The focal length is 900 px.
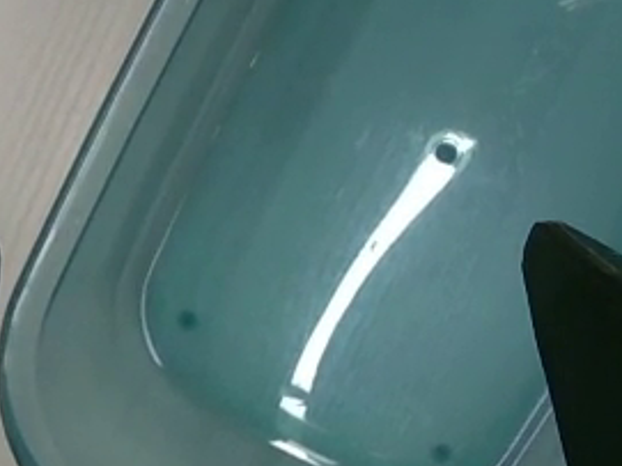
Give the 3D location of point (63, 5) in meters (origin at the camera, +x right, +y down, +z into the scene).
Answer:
(-0.106, -0.097, 0.372)

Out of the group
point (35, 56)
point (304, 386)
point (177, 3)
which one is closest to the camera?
point (177, 3)

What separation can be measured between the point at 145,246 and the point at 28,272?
0.082 m

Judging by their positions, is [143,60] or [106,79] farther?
[106,79]

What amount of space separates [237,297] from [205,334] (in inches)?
0.86

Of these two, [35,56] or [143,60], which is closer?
[143,60]

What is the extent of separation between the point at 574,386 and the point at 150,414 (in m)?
0.291

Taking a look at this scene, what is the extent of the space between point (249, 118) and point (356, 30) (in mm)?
59

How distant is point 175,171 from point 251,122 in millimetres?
38

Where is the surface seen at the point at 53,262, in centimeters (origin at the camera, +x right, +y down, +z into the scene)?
(-9.0, 1.0, 31.4)

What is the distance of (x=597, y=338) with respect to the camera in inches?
4.75

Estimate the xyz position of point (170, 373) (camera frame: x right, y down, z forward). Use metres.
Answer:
(-0.062, 0.060, 0.404)

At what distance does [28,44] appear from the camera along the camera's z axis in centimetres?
37.5

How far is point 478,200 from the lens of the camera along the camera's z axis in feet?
1.278

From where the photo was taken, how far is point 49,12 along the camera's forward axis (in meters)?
0.373

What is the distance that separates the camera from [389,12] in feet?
1.225

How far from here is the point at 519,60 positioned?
37.8 centimetres

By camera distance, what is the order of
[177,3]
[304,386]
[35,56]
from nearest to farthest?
[177,3] < [35,56] < [304,386]

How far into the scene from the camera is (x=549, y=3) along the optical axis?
0.373 m

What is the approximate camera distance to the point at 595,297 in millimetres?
121

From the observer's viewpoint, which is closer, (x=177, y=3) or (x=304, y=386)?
(x=177, y=3)

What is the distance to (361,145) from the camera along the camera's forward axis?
384 millimetres

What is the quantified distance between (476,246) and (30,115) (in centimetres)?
20.0
